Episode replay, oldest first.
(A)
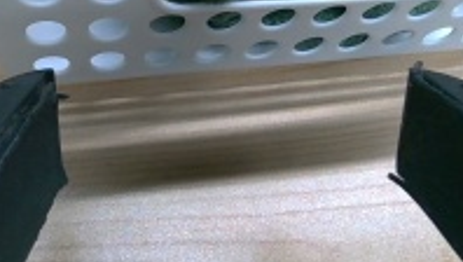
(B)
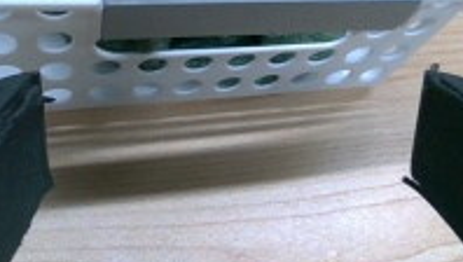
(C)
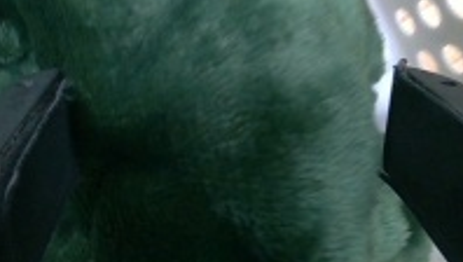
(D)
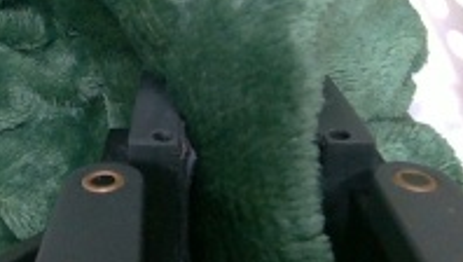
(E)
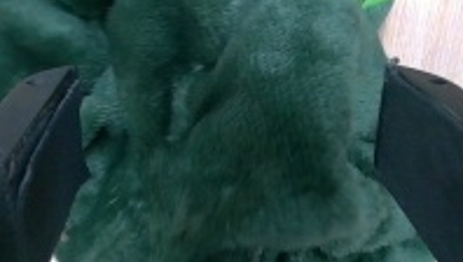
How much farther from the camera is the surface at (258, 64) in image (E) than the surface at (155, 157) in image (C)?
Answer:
3.1 centimetres
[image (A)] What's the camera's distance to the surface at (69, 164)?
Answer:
13.1 centimetres
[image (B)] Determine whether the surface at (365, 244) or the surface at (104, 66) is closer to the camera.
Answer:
the surface at (104, 66)
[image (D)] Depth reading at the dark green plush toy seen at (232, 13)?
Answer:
7.6 centimetres
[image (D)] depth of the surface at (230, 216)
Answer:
7.9 centimetres
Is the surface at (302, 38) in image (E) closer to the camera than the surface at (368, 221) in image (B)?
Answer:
yes
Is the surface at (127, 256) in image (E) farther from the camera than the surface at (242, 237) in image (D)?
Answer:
yes
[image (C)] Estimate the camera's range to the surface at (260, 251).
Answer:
8.2 centimetres
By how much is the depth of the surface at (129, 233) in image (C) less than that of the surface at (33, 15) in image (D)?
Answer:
4.9 centimetres
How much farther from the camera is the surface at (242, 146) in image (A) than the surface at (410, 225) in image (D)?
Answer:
7.9 centimetres
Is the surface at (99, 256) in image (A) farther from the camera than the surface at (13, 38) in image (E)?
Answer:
no
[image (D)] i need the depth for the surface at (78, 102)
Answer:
14.1 centimetres
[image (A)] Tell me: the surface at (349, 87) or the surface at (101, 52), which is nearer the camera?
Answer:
the surface at (101, 52)
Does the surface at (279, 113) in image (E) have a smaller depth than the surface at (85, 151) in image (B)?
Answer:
yes
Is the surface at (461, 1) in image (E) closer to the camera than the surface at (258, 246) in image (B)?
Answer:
no
